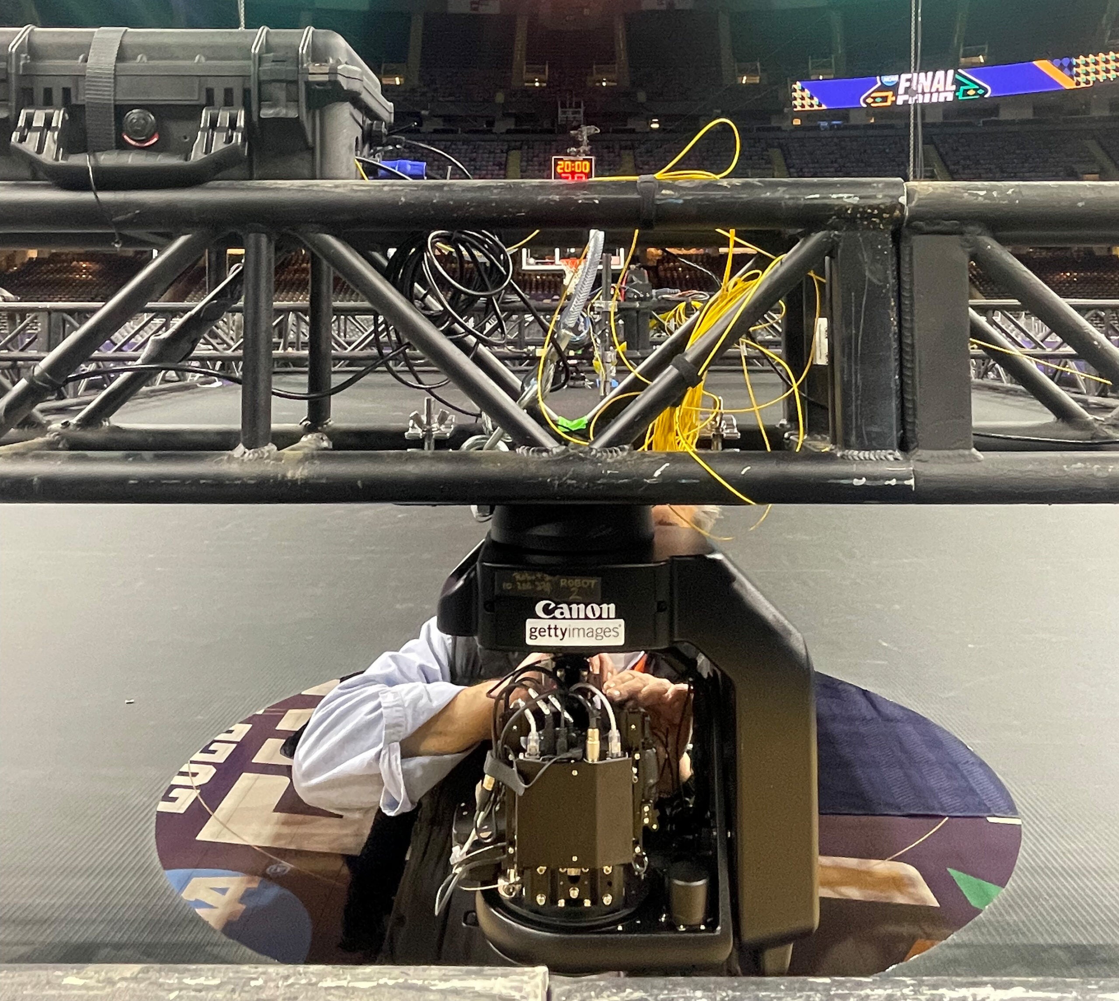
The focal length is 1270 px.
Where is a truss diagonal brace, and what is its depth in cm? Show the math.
Pixel: (426, 338)
Edges: (301, 233), (550, 448)
Size in the image = √((550 − 301)² + (448 − 233)²) = 329 px
Actual size ≈ 43.0 cm
Distance from the camera = focal length × actual size ÷ size in the image = 1270 × 43.0 ÷ 329 = 166.0 cm
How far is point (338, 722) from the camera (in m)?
2.026
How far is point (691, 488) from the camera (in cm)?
162.7
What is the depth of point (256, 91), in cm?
163.4
